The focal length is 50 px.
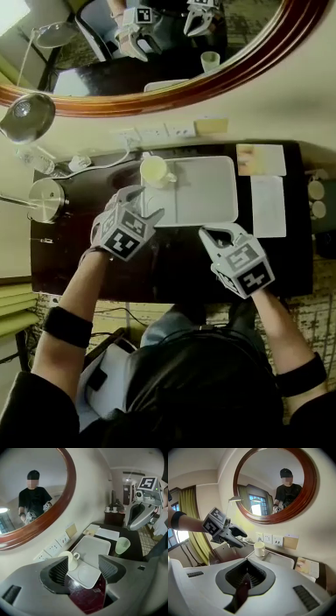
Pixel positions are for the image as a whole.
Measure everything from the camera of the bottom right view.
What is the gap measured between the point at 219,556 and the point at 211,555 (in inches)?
6.14

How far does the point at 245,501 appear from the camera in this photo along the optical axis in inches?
19.09

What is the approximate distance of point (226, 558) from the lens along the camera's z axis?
0.408 meters

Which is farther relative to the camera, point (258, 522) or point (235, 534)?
point (258, 522)

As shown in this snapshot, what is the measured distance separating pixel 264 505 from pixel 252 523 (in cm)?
23.4

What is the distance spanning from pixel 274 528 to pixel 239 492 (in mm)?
568

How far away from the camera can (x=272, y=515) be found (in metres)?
0.339

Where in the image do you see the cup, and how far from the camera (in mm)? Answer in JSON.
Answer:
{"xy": [259, 549], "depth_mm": 330}

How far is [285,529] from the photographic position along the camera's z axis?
0.320 m

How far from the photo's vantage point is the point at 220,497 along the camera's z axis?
0.985 metres

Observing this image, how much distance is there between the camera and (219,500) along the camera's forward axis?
3.252 feet

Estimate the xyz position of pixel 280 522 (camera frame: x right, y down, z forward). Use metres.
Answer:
(0.193, -0.064, 0.316)

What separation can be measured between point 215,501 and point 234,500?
1.117 m

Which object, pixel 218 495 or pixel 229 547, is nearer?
pixel 229 547

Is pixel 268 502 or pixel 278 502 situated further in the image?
pixel 268 502

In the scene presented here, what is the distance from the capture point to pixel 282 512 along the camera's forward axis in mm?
279

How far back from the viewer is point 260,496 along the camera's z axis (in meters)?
0.352

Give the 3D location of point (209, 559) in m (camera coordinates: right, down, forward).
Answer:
(-0.478, 0.314, 0.405)
